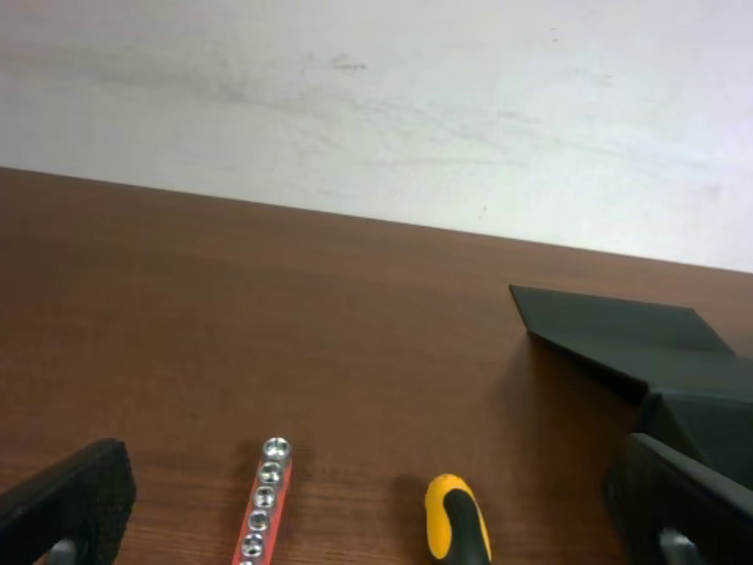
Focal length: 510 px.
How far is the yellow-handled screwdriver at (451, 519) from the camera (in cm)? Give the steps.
Real span ~ 2.8 cm
Endpoints: (426, 521), (483, 518)
Apparent span = sqrt((483 - 426)**2 + (521 - 518)**2) = 57 px
Distance from the camera = focal length * real span / apparent span = 510 * 2.8 / 57 = 25.1 cm
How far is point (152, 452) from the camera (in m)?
0.288
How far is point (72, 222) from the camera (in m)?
0.507
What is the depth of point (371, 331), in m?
0.424
